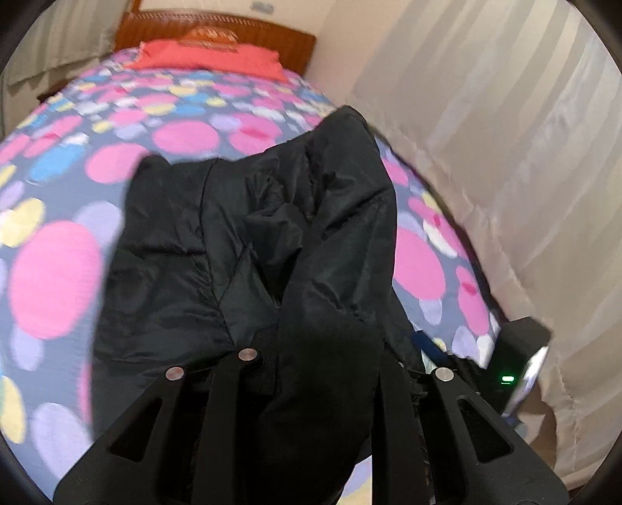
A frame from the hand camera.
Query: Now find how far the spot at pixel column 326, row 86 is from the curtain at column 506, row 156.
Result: 1178 mm.
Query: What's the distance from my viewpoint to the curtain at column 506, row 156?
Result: 418 mm.
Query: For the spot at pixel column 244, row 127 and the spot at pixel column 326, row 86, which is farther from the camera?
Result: The spot at pixel column 326, row 86.
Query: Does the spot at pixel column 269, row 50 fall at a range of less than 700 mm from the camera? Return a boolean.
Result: False
